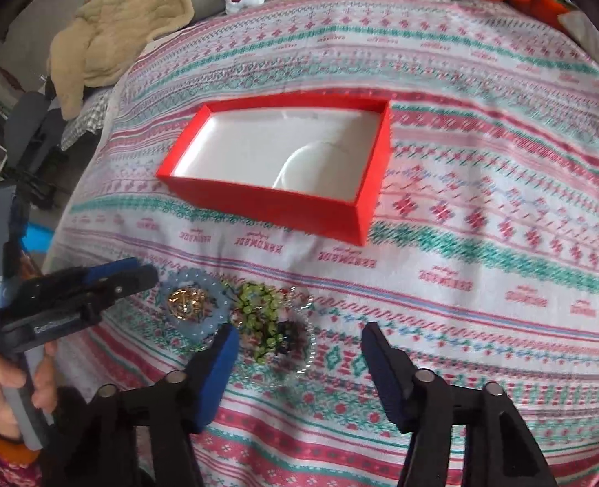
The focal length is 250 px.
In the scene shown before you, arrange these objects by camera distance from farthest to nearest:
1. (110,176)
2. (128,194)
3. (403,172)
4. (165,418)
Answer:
(110,176)
(128,194)
(403,172)
(165,418)

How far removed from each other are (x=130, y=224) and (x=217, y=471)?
0.27 metres

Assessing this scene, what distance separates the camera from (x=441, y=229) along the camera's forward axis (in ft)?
0.52

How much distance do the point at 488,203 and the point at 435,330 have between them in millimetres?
105

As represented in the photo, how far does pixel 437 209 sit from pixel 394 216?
3.4 centimetres

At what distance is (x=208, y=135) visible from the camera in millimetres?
218

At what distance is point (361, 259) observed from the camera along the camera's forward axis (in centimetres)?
17.0

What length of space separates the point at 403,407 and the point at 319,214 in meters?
0.11

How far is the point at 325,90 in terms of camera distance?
0.759 ft

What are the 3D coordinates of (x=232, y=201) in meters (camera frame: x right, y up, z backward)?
(-0.051, 0.033, -0.186)

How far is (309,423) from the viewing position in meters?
0.13

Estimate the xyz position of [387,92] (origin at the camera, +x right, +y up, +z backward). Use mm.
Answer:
(87, 154, -210)

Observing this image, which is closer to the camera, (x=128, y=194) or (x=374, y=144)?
(x=374, y=144)

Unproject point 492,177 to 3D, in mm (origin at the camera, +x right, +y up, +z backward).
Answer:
(155, 57, -155)

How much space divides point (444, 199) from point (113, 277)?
0.814ft

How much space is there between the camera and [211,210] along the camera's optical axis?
231 millimetres

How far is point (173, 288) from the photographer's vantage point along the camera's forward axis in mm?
209

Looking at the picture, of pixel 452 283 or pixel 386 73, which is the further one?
pixel 386 73

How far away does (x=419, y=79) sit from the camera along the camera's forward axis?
0.683 ft

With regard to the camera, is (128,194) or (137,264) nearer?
(137,264)

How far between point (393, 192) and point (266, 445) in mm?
208

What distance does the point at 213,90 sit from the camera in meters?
0.28

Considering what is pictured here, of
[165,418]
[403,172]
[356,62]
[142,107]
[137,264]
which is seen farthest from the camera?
[142,107]
